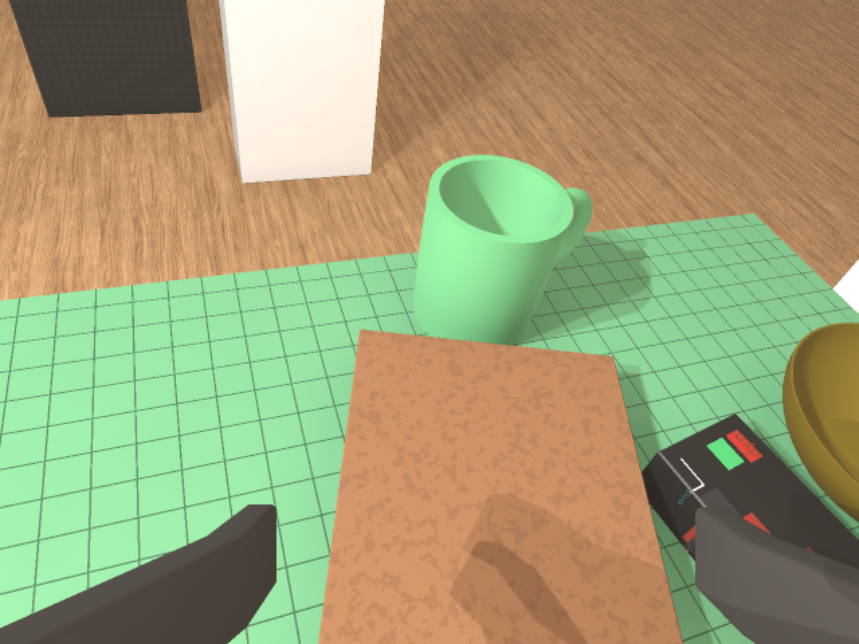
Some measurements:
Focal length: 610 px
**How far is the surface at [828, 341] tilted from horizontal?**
69 degrees

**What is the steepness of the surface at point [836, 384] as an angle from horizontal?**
45 degrees

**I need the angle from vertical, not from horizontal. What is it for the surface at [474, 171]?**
0 degrees

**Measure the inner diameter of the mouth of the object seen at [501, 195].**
62 millimeters

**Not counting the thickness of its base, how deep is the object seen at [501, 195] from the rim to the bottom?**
74 millimeters

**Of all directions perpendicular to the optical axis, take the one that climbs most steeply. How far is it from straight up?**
46 degrees

